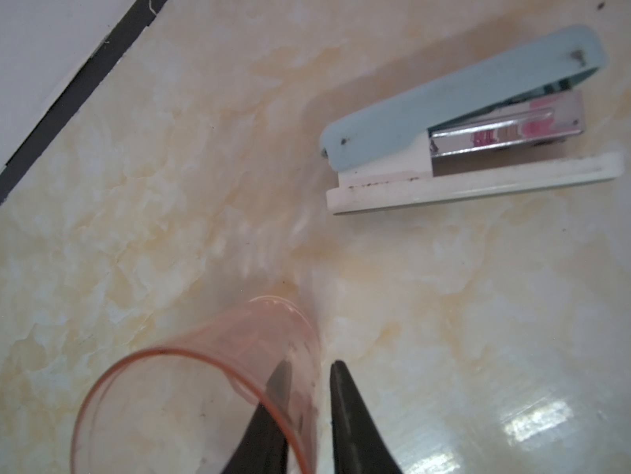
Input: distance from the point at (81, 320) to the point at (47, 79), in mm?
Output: Approx. 167 mm
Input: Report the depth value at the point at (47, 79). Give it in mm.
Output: Approx. 190 mm
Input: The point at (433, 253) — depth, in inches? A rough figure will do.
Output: Approx. 5 in
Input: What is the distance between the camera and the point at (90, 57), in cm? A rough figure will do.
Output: Approx. 18 cm
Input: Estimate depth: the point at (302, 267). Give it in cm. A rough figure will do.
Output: Approx. 15 cm
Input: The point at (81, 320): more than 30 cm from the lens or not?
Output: Nope
